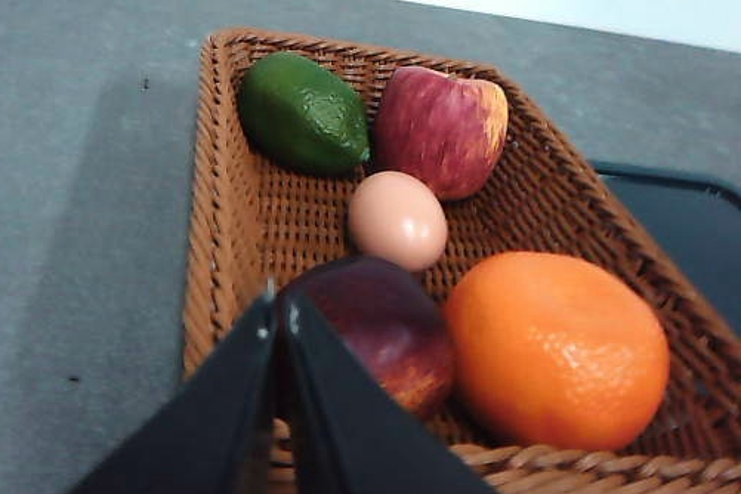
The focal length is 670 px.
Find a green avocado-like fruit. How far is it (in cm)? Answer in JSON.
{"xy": [305, 110], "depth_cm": 35.7}
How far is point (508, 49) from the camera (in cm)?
68.3
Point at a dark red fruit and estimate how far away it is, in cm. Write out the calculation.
Pixel: (385, 330)
Opposite edges: (332, 264), (452, 387)
Apparent span = √((452 - 332)² + (387 - 264)²) = 172 px
Actual span ≈ 5.4 cm
Distance from the camera = focal length × actual span / apparent span = 670 × 5.4 / 172 = 21.0 cm
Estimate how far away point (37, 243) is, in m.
0.311
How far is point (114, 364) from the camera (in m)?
0.261
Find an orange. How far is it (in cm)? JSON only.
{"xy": [558, 349], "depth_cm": 21.8}
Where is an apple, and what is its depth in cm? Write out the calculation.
Pixel: (441, 129)
Opposite edges: (374, 122), (502, 148)
Apparent span = √((502 - 374)² + (148 - 122)²) = 131 px
Actual span ≈ 6.8 cm
Distance from the camera = focal length × actual span / apparent span = 670 × 6.8 / 131 = 34.8 cm
